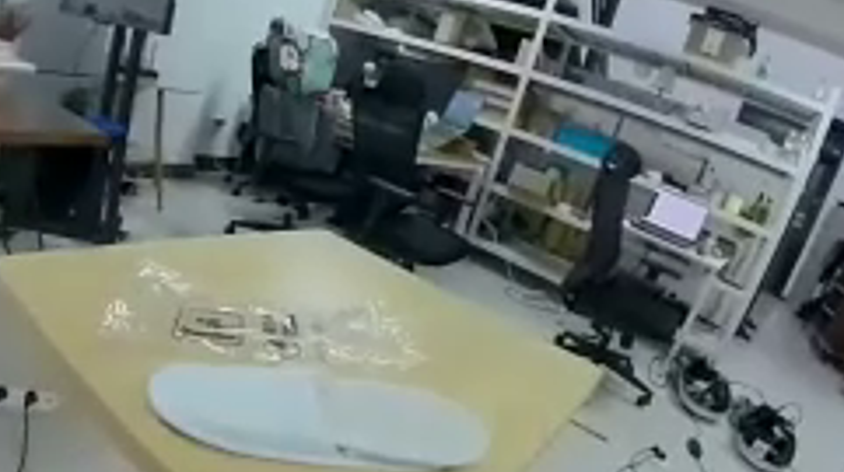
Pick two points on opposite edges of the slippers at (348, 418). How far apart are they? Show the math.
Actual size ~ 30.7 cm
Edge pixels: (151, 402), (489, 430)
Apparent size = sqrt((489 - 151)**2 + (430 - 402)**2) = 339 px
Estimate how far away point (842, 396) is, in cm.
404.8
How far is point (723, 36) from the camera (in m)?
2.96
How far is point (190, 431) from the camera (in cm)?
38.0
